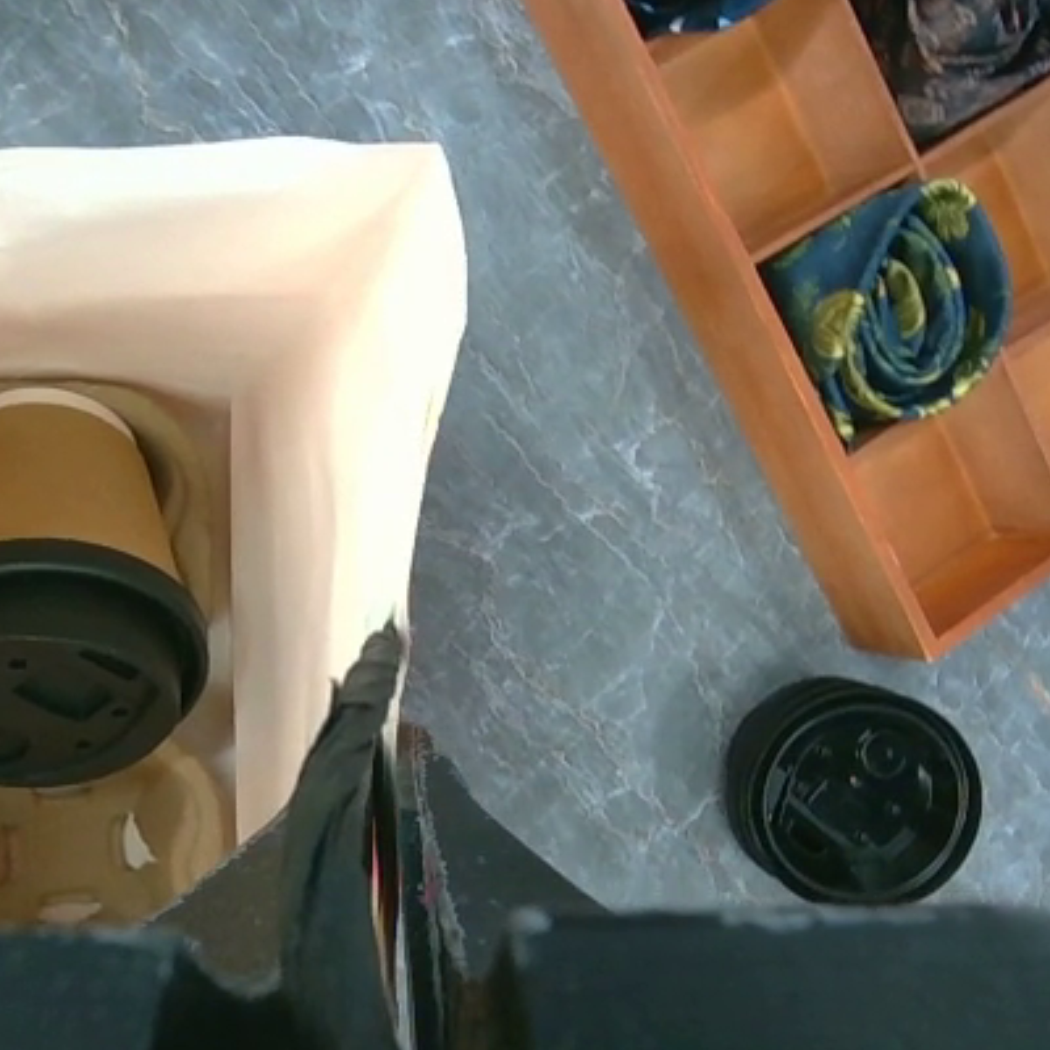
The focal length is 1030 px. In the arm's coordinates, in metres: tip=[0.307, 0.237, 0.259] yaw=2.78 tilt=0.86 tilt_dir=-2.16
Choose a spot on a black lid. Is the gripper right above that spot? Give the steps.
Black lid: at (851, 780)
Spot straight below the gripper: (225, 636)
Offset right in the image: about 0.245 m
Offset up in the image: about -0.061 m
Image right, in the arm's axes = (cos(yaw), sin(yaw)) = (cos(2.78), sin(2.78)) = (-0.935, 0.354)
Image up, in the arm's axes = (-sin(yaw), cos(yaw)) = (-0.354, -0.935)
Move = offset right * image right + offset up * image up = 0.245 * (-0.935, 0.354) + (-0.061) * (-0.354, -0.935) = (-0.207, 0.144) m
Target = tip + move = (0.307, 0.237) + (-0.207, 0.144) = (0.100, 0.381) m
Distance to move = sqrt((-0.207)^2 + 0.144^2) = 0.252 m
Lined up (within 0.02 m)? 0.252 >= 0.02, so no
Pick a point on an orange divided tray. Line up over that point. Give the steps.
Orange divided tray: at (738, 137)
Spot straight below the gripper: (225, 636)
Offset right in the image: about 0.210 m
Offset up in the image: about 0.201 m
Image right, in the arm's axes = (cos(yaw), sin(yaw)) = (cos(2.78), sin(2.78)) = (-0.935, 0.354)
Image up, in the arm's axes = (-sin(yaw), cos(yaw)) = (-0.354, -0.935)
Move = offset right * image right + offset up * image up = 0.210 * (-0.935, 0.354) + 0.201 * (-0.354, -0.935) = (-0.268, -0.114) m
Target = tip + move = (0.307, 0.237) + (-0.268, -0.114) = (0.039, 0.123) m
Distance to move = sqrt((-0.268)^2 + (-0.114)^2) = 0.291 m
Lined up before the move (within 0.02 m)? 0.291 >= 0.02, so no
